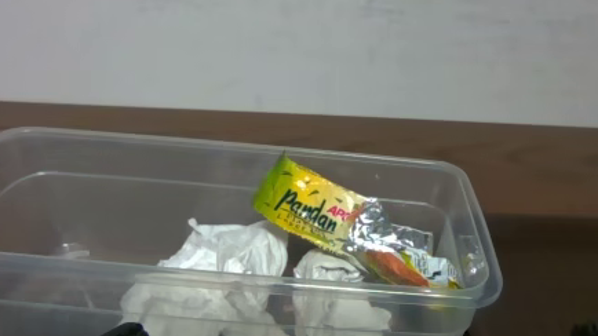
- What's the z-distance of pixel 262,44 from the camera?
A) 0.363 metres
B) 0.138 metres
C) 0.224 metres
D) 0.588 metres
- D)
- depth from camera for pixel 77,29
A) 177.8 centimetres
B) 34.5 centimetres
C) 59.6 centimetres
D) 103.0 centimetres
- C)
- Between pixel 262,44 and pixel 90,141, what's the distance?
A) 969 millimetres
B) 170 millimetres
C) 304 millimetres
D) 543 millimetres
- C)
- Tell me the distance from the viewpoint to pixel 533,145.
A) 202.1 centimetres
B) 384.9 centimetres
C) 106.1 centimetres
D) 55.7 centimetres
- D)
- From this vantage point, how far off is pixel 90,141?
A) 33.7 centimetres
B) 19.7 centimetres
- A)
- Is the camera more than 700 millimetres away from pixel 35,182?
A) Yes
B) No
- B)
